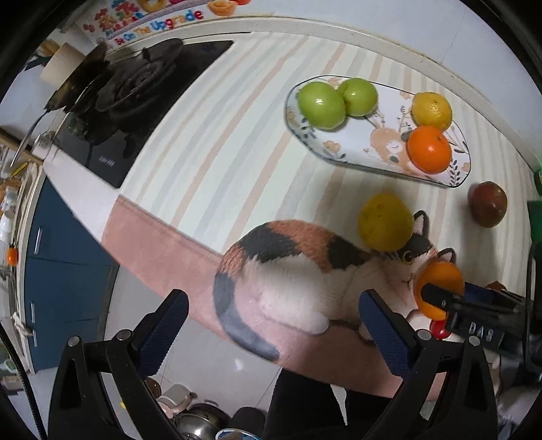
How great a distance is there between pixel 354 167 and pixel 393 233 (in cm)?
10.0

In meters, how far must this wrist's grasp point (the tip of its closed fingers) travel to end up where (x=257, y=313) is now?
0.097

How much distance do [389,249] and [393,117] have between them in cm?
19.7

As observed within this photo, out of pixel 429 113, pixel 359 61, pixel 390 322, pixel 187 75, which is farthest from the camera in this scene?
pixel 187 75

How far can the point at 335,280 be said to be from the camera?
0.206 m

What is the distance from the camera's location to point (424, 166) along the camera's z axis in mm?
185

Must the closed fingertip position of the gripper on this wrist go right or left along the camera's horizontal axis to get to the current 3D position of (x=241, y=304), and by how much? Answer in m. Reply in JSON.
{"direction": "left", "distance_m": 0.034}

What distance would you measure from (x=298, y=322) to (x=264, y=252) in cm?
8.3

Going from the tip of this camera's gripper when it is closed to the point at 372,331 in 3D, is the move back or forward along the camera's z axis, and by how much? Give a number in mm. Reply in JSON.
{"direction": "back", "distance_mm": 45}

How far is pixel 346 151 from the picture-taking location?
0.727ft

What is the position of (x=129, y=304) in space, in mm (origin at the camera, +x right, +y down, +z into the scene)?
(-910, 477, 1035)

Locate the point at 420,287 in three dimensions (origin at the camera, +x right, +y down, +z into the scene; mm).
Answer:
(151, 58, 166)

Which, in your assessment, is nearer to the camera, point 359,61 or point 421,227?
point 421,227

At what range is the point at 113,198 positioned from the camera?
10.56 inches

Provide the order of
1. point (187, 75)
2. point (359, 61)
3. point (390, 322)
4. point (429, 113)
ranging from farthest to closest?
point (187, 75)
point (359, 61)
point (429, 113)
point (390, 322)

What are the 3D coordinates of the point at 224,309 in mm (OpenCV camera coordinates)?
(-53, 88, 214)

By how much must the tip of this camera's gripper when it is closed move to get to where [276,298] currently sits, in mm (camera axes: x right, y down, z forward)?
(5, 37, 80)

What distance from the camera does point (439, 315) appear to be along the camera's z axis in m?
0.144

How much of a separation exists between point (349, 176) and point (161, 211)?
0.242 metres

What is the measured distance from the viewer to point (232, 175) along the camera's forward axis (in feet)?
0.801

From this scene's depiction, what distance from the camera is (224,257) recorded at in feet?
0.741

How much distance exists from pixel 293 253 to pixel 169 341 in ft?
0.520

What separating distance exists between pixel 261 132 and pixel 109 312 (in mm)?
1557

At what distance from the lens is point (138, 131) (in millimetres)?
286

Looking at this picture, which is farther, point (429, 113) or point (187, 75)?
point (187, 75)

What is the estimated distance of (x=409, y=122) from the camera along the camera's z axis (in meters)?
0.223
